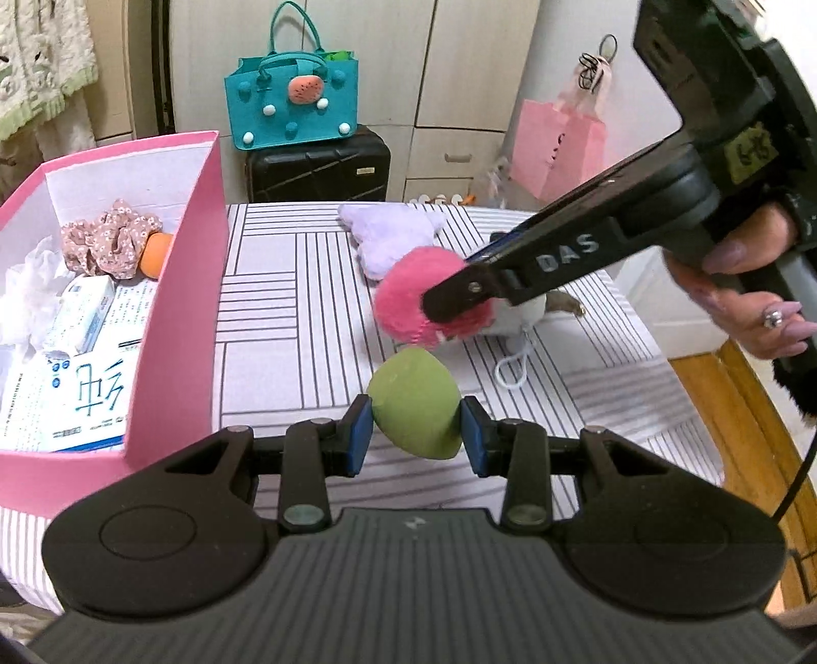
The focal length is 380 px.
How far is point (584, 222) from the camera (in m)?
0.105
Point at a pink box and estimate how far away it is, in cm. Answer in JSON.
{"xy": [168, 176], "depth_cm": 27.6}
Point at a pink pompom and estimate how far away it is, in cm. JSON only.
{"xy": [424, 268], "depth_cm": 19.9}
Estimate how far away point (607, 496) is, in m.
0.060
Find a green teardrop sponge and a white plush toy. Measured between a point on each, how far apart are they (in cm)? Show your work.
Green teardrop sponge: pixel (415, 395), depth ≈ 14.7 cm
White plush toy: pixel (387, 231), depth ≈ 32.6 cm
Gap across the image ≈ 10.7 cm
Depth gap = 32.6 - 14.7 = 17.9 cm
Straight-line distance = √(gap across the image² + depth gap²) = √(10.7² + 17.9²) = 20.9 cm
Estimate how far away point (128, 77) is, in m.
0.685
